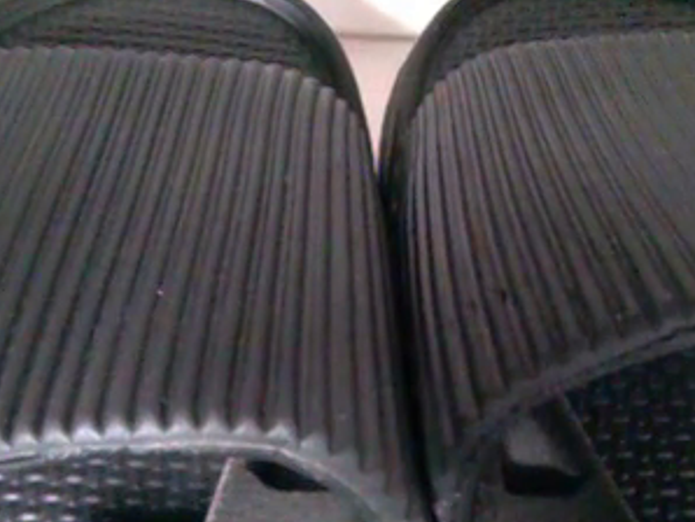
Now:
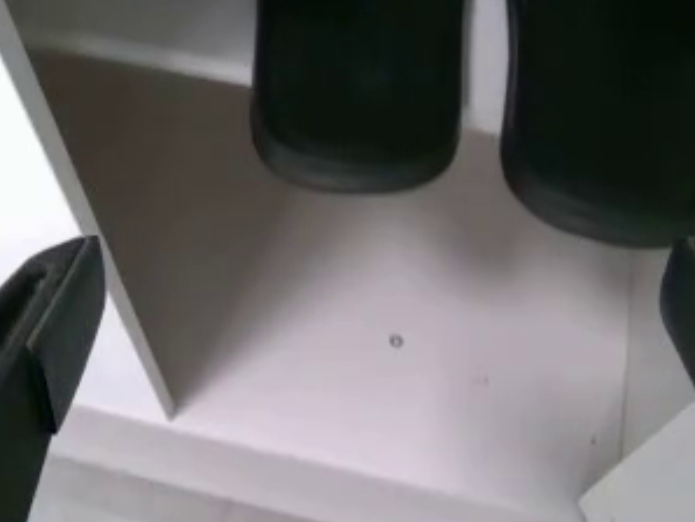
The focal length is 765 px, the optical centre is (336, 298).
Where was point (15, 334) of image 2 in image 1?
on the gripper
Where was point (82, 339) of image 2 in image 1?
on the gripper
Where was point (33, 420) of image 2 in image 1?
on the gripper
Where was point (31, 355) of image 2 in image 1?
on the gripper
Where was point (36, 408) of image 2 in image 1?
on the gripper
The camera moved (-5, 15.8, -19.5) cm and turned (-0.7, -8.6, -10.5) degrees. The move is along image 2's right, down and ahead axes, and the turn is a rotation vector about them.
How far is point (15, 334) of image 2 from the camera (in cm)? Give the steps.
In image 1: it moves with the camera, so can't triangulate
Depth by eye ≈ 9.7 cm
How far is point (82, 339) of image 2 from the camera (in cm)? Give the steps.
In image 1: it moves with the camera, so can't triangulate
Depth by eye ≈ 11.6 cm
